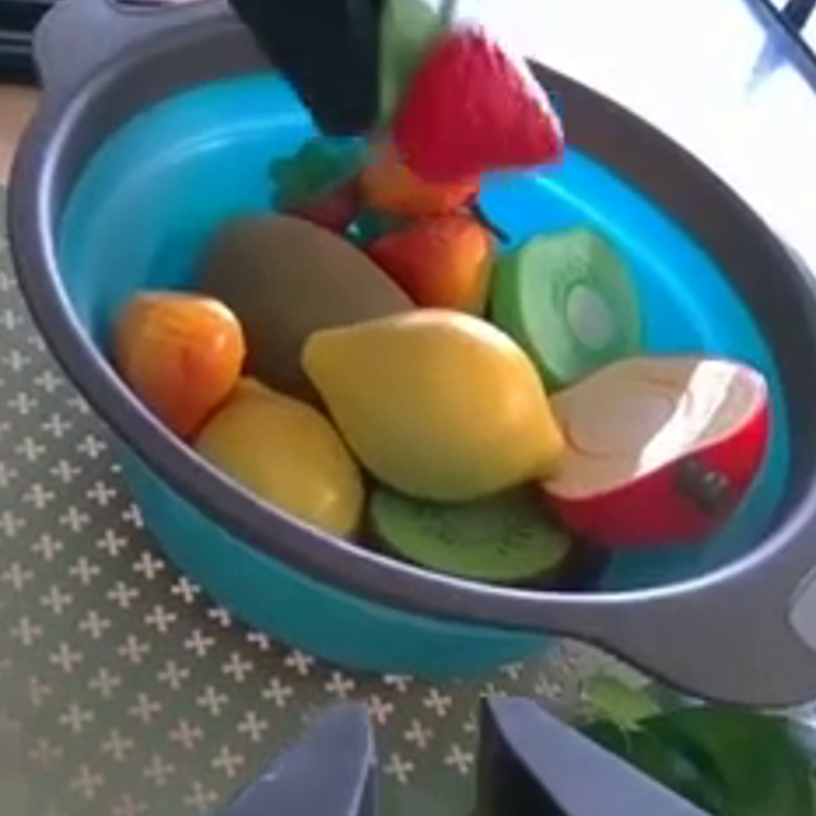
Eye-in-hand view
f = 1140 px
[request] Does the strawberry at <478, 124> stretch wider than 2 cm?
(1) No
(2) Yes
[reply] (2) Yes
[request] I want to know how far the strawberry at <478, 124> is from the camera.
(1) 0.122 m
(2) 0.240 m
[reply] (2) 0.240 m
